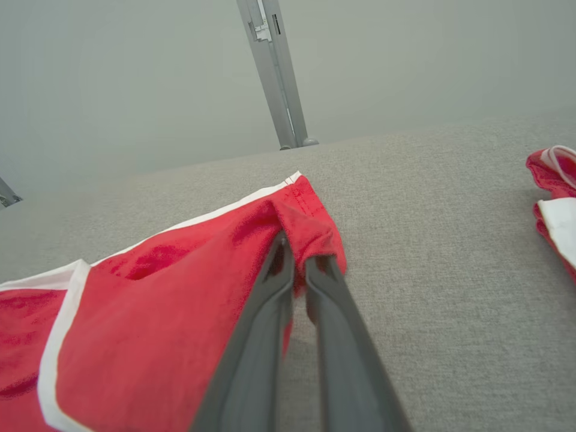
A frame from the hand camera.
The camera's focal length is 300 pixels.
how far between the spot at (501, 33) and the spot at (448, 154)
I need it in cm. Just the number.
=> 41.9
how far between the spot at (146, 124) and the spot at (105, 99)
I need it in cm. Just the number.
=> 10.9
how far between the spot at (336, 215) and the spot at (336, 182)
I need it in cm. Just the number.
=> 5.5
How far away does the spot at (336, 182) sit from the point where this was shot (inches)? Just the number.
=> 11.8
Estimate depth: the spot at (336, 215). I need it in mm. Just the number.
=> 256
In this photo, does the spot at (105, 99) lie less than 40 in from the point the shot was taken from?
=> yes
